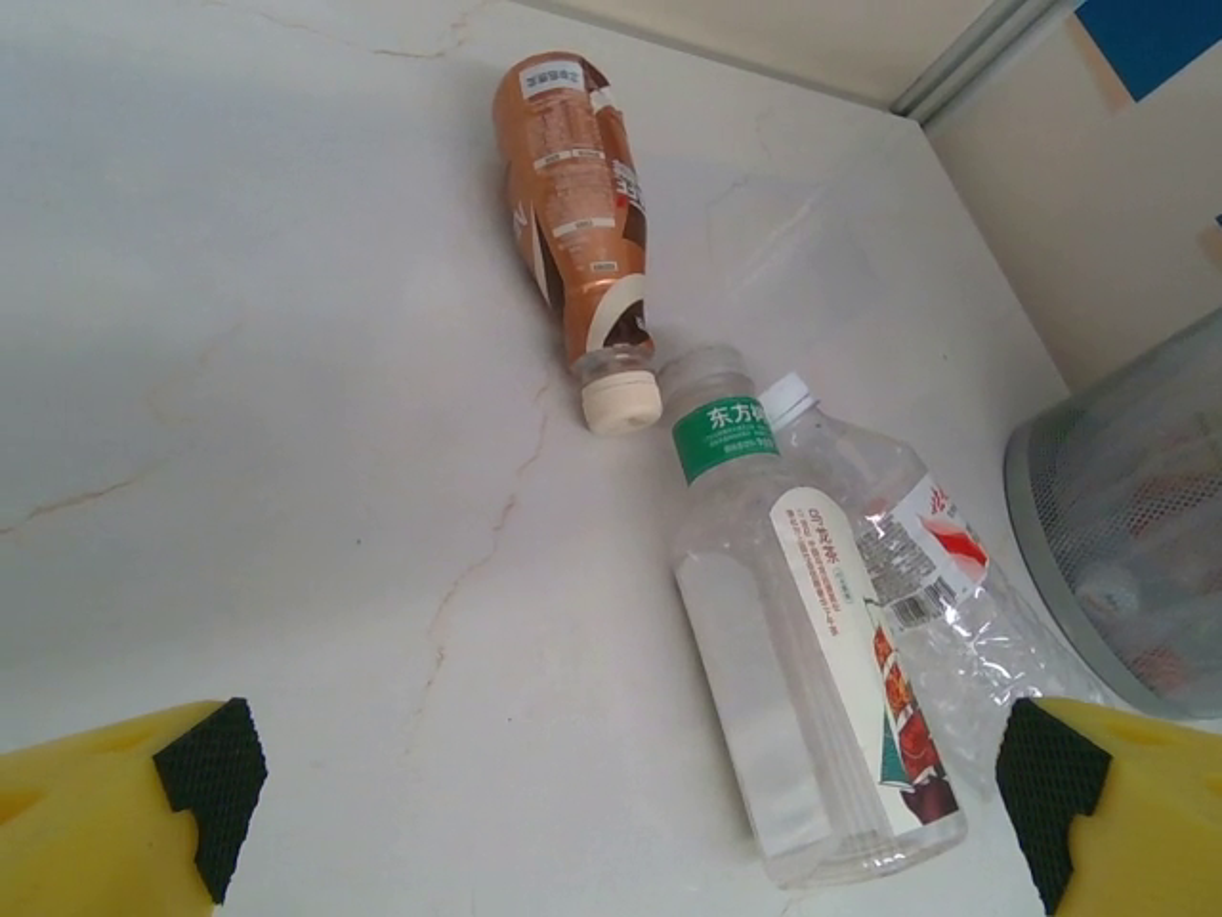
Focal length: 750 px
How broad is the brown bottle? Roughly is fine. Spell it out. Answer: two inches
Where in the image can you see the green-banded bottle? Answer: (802, 669)
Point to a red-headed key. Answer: not in the image
Locate the bin with one point. Answer: (1127, 535)
